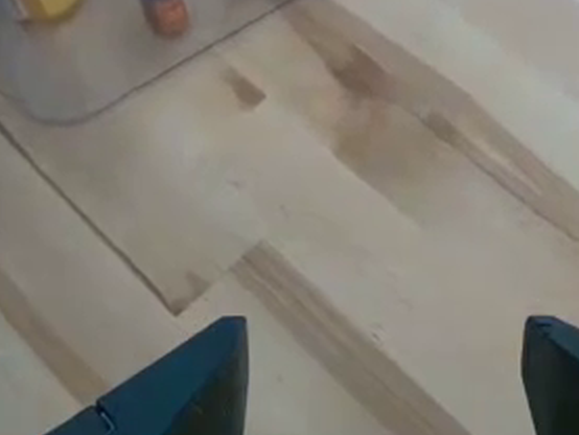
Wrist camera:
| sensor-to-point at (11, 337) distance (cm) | 25 |
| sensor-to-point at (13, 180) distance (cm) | 27 |
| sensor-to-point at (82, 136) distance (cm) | 28 |
